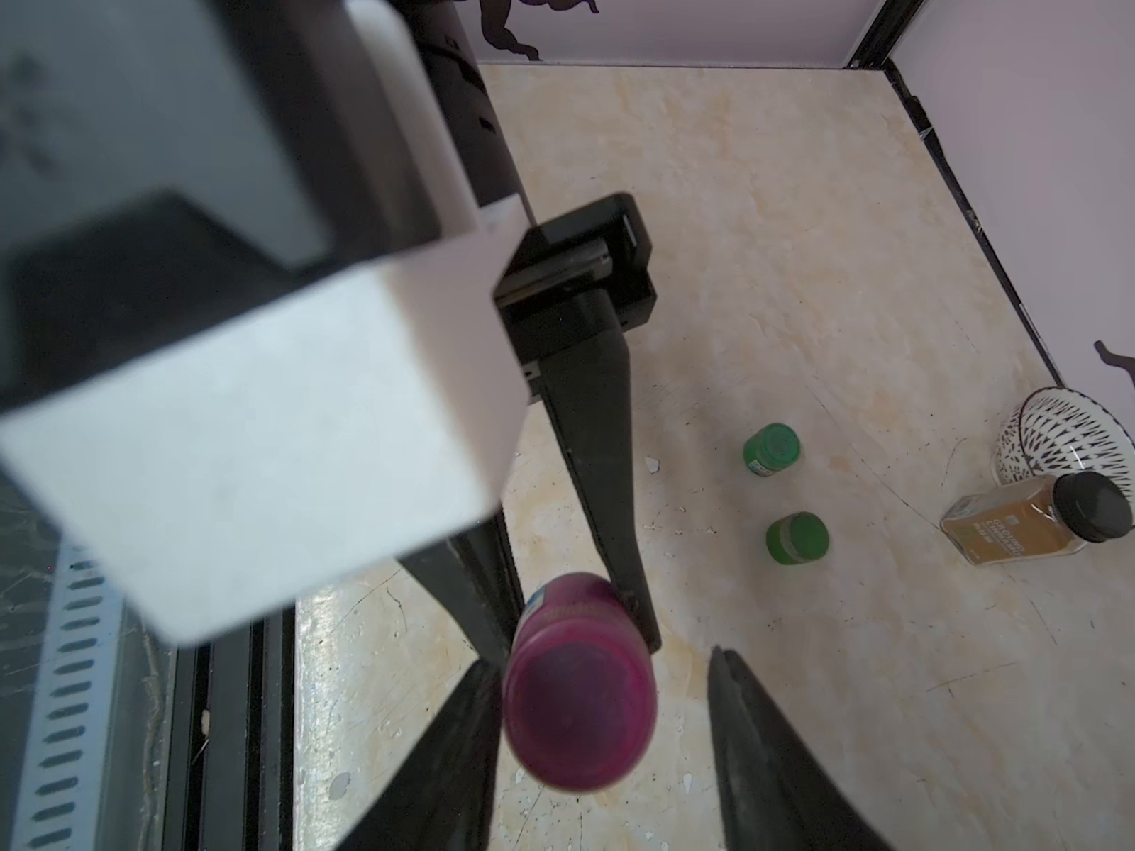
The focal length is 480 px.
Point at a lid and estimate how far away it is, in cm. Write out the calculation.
Location: (1089, 501)
Endpoints: (1058, 514), (1125, 498)
Span in the image = √((1125 - 1058)² + (514 - 498)²) = 69 px
Real span ≈ 4.4 cm
Depth = focal length · real span / span in the image = 480 · 4.4 / 69 = 30.6 cm
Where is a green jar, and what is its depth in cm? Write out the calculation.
Location: (772, 447)
Endpoints: (745, 462), (797, 436)
Span in the image = √((797 - 745)² + (462 - 436)²) = 58 px
Real span ≈ 4.4 cm
Depth = focal length · real span / span in the image = 480 · 4.4 / 58 = 36.4 cm
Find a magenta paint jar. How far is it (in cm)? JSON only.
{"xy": [579, 707], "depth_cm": 9.9}
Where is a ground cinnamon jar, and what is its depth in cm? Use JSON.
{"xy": [1047, 515], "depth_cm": 32.9}
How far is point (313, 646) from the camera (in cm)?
30.5
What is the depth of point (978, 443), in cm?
44.8
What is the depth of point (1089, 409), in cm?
41.2
